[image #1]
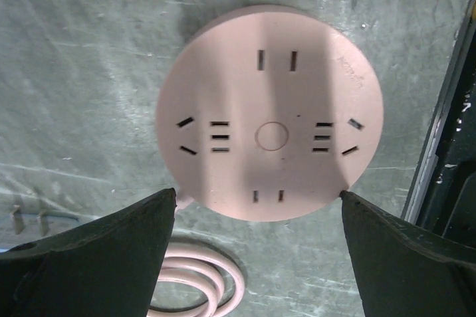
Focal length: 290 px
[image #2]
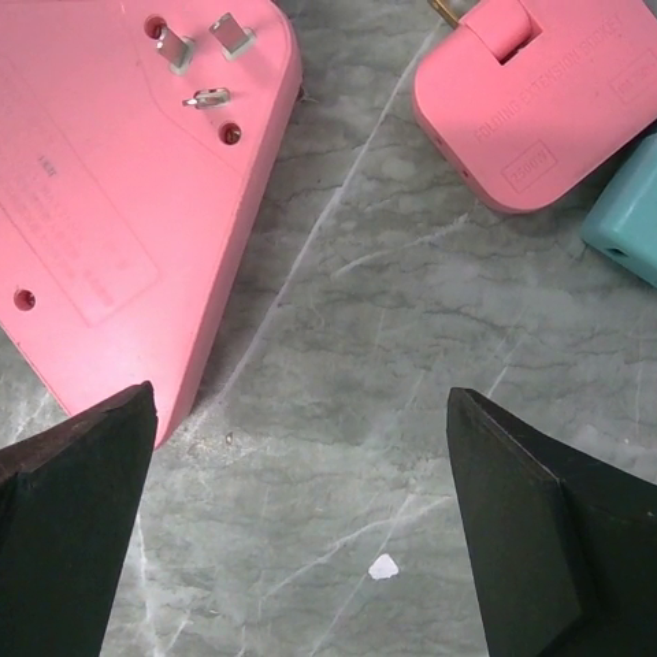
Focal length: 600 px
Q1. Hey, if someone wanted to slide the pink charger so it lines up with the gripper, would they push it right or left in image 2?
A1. Left.

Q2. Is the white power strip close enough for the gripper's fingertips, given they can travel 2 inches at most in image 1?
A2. No.

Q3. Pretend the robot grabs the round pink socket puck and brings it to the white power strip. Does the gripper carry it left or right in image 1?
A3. Left.

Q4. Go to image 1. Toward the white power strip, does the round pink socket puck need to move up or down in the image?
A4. Down.

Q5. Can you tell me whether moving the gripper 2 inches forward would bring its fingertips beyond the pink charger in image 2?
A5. No.

